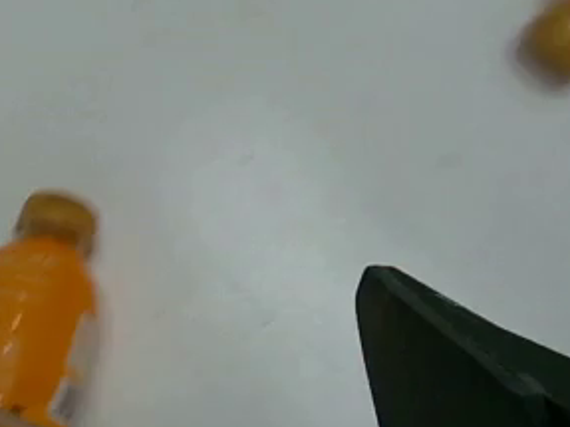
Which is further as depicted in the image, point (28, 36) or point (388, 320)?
point (28, 36)

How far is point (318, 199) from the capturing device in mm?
436

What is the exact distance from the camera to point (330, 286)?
0.422 metres

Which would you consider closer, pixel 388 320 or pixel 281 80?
pixel 388 320

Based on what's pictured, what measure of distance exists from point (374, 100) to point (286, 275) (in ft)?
0.376

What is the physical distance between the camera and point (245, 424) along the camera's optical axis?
1.298 feet

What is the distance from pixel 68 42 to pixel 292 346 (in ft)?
0.721

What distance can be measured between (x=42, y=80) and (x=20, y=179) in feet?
0.206

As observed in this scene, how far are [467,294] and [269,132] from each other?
0.450 ft

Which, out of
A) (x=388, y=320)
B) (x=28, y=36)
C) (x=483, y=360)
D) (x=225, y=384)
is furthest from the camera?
(x=28, y=36)

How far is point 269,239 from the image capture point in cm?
42.6

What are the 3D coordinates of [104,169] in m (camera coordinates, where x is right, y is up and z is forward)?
(-0.102, 0.025, 0.429)

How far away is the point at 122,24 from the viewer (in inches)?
17.98

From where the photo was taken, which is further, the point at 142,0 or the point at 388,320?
the point at 142,0

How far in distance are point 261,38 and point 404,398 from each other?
35.9 cm

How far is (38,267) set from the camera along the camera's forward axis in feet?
1.167

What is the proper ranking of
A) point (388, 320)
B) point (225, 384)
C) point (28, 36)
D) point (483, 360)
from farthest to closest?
point (28, 36)
point (225, 384)
point (388, 320)
point (483, 360)

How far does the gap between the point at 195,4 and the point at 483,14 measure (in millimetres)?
170

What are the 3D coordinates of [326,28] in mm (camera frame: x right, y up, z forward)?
(23, 109, 468)

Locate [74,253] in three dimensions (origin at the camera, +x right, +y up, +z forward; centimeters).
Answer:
(-10.3, -1.9, 37.0)

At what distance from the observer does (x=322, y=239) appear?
0.429m

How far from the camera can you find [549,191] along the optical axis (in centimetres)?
45.0

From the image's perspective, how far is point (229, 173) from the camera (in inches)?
17.13
